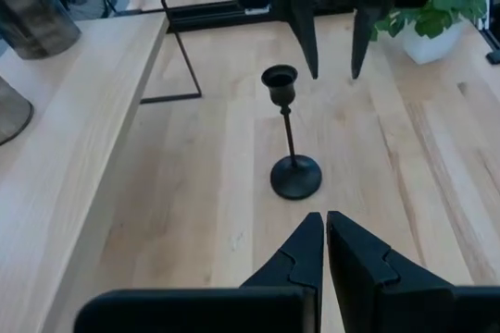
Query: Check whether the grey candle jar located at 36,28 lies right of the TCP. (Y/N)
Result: N
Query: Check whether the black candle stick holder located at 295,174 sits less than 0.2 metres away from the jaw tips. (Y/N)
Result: N
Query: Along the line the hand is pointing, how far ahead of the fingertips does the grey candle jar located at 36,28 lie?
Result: Around 10.6 inches forward.
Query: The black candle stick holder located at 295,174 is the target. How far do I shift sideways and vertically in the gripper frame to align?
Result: Shift 0.3 inches left and 3.3 inches down.
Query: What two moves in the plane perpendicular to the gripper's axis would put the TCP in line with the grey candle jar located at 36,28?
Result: You'd move 11.8 inches left and 3.6 inches up.
